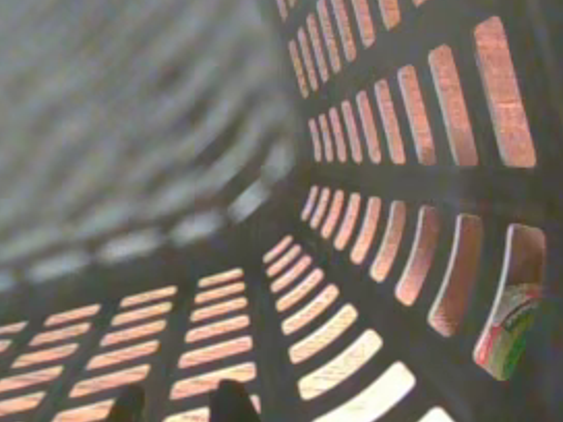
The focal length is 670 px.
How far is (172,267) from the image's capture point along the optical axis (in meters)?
0.33

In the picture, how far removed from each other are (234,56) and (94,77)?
0.228ft

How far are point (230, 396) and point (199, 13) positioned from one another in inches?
10.24

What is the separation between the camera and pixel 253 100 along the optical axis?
0.32m

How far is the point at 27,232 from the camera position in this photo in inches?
12.68

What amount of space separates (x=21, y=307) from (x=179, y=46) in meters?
0.15

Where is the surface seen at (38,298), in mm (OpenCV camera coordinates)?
(-122, 44, 325)

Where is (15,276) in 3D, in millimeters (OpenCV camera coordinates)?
(-133, 33, 324)

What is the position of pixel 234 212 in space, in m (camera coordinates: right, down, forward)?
(-0.023, 0.000, 0.326)

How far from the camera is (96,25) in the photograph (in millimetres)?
315

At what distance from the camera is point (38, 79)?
1.036ft

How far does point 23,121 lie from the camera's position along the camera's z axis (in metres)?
0.32

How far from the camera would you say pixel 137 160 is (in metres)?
0.32

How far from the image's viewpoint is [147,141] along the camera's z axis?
32.1 centimetres

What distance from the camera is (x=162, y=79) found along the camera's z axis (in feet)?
1.04
